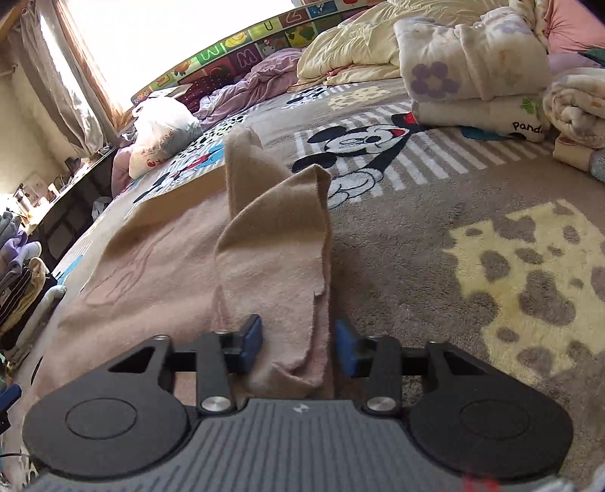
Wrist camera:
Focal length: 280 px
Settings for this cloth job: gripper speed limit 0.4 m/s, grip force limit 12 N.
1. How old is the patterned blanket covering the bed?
Can't tell from the photo.
2. Where along the depth axis is the surface at (377, 33), counting from the camera in cm? Number only.
56.8
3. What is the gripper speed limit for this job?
0.4 m/s
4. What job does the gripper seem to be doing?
It seems to be handling or folding a pinkish-beige cloth on a bed.
5. Is the point located at (242, 94) farther from the camera than the white plastic bag located at (163, 128)?
Yes
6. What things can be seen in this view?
Gripper, pinkish-beige cloth, cartoon-patterned blanket, folded bedding, plastic bag, curtains, pile of clothes
